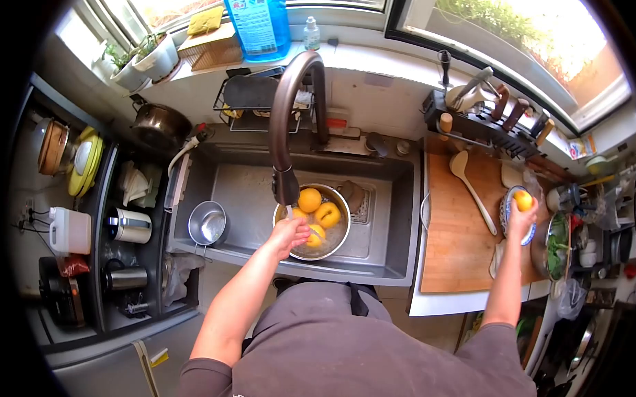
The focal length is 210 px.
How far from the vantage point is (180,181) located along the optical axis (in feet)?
2.049

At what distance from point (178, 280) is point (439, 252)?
1.351 meters

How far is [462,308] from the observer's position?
47.9 centimetres

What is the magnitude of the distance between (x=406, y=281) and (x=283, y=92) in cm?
55.6

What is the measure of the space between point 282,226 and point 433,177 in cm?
44.2

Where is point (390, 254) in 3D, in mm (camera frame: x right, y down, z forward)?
(256, 199, 705)

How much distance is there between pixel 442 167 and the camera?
54.9 cm

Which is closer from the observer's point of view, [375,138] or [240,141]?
[375,138]

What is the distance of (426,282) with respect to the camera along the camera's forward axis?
50.1 cm

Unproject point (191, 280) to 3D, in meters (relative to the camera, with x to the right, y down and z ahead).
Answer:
(-0.896, 0.569, 1.213)

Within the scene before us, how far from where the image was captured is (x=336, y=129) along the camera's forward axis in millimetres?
587

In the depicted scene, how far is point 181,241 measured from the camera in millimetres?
599

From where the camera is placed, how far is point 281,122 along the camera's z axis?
0.816 ft

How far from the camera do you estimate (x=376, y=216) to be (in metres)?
0.770

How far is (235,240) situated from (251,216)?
115mm

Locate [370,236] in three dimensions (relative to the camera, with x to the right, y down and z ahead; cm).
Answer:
(19.4, 14.1, 76.0)

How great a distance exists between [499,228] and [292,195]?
0.647 meters

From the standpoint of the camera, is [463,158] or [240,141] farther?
[240,141]

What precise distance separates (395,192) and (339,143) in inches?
11.94

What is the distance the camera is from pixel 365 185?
0.793 meters
